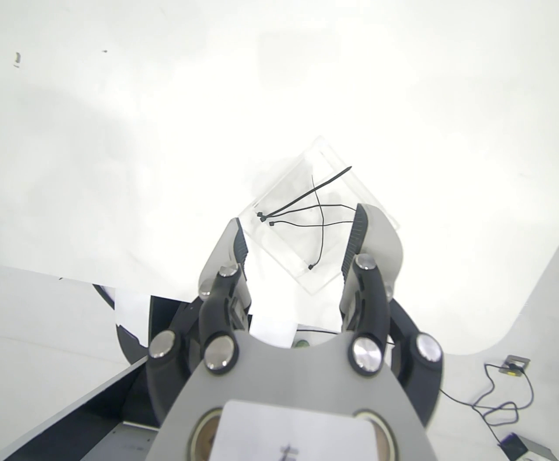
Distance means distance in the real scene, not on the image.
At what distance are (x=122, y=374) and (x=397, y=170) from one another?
2.364 ft

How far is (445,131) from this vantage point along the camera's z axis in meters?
0.170

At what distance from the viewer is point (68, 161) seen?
0.627 feet

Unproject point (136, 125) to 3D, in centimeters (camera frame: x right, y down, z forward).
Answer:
(-14.8, -8.4, 18.1)

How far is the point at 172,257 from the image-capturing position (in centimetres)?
21.5

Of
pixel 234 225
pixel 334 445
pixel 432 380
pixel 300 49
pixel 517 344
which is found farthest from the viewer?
pixel 517 344

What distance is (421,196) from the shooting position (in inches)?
7.28

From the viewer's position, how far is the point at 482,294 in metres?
0.206

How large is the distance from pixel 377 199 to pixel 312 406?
17.1 cm

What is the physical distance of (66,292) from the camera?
1.015 meters

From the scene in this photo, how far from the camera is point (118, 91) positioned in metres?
0.174

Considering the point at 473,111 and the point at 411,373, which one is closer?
the point at 411,373

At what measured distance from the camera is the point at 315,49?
16.0 centimetres

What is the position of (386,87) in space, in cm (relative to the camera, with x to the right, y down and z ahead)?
(7.6, -10.8, 16.4)

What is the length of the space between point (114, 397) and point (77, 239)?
0.476 meters

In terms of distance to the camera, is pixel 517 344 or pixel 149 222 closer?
pixel 149 222

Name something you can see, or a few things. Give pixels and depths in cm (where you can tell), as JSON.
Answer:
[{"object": "flat clear tray", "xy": [288, 248]}, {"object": "small box", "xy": [515, 364], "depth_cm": 102.2}]

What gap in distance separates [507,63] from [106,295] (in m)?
1.515
